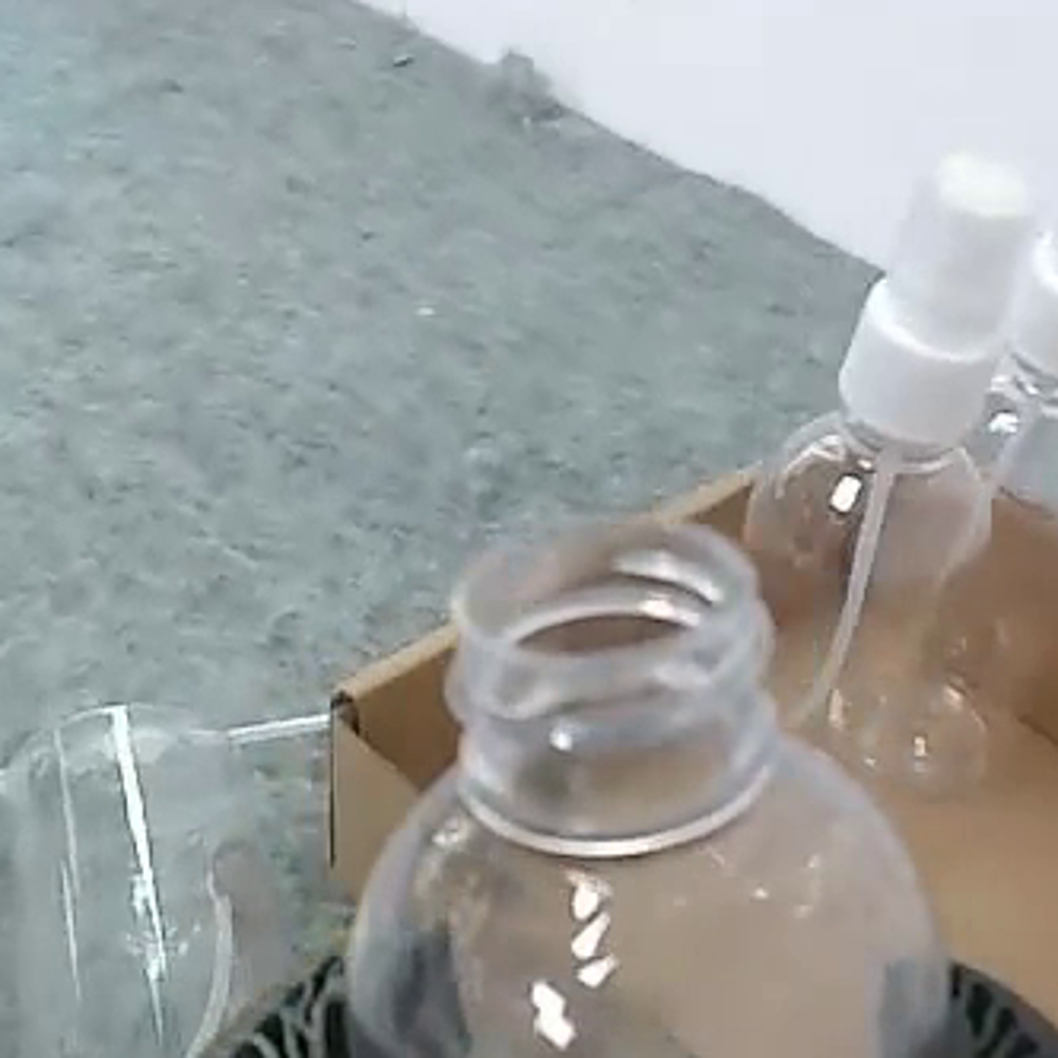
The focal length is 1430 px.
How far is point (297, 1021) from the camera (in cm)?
10.9
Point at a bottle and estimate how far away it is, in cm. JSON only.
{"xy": [649, 976], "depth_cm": 9.6}
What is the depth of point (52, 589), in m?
0.32
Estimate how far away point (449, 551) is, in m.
0.35
